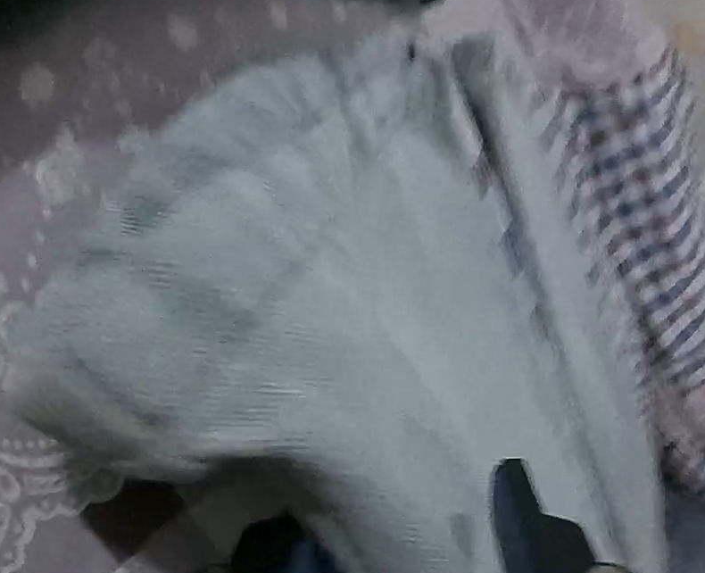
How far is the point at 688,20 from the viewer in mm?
1083

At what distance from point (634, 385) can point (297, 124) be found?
2.879 ft

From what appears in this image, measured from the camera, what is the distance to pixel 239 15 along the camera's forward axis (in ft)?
0.485

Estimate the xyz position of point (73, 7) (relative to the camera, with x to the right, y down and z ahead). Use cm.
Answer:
(-6.8, -6.7, 10.6)

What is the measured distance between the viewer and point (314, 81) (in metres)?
0.167

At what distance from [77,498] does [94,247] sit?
5.7cm

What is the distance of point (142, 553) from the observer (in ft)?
0.386

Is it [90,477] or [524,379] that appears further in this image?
[524,379]

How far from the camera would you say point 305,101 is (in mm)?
160

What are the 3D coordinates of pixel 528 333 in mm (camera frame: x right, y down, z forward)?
(98, 26, 293)

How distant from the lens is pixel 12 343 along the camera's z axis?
0.095m

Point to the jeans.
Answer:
[313,296]

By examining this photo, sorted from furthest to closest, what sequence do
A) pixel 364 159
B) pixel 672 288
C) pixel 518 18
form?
pixel 672 288
pixel 518 18
pixel 364 159

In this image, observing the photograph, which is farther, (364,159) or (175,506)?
(364,159)

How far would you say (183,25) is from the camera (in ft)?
0.432

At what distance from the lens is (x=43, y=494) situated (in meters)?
0.103

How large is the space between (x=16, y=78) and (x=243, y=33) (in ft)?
0.235

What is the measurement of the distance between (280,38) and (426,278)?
101 mm
